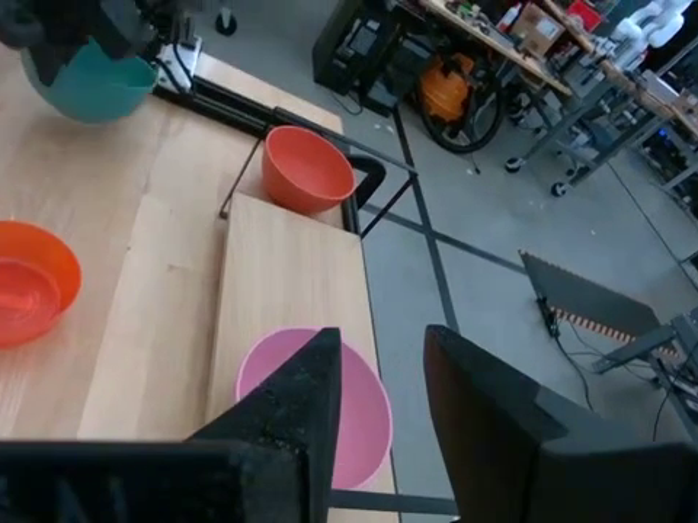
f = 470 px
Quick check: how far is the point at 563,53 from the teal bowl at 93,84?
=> My estimate is 3.79 m.
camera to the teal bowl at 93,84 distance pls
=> Depth: 0.51 m.
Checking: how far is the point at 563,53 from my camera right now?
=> The point at 563,53 sits about 3.52 m away.
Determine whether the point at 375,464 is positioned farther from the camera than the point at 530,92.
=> no
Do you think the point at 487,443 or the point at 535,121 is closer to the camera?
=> The point at 487,443 is closer.
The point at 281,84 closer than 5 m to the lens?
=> yes
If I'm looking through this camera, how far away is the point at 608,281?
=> The point at 608,281 sits about 3.40 m away.
